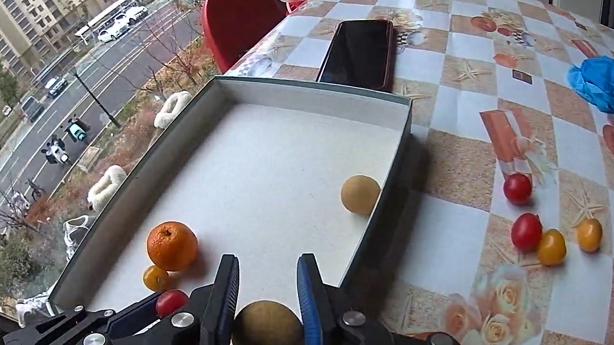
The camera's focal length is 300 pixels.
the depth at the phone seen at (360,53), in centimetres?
The camera is 29.6 cm from the phone seen at (360,53).
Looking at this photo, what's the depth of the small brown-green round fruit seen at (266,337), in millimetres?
The depth is 93 mm.
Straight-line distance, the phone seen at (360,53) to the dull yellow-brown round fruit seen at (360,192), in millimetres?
Somewhere around 199 mm.
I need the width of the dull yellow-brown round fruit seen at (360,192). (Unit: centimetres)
About 2.4 cm.
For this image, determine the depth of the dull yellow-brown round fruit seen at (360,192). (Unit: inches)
7.1 in, roughly.
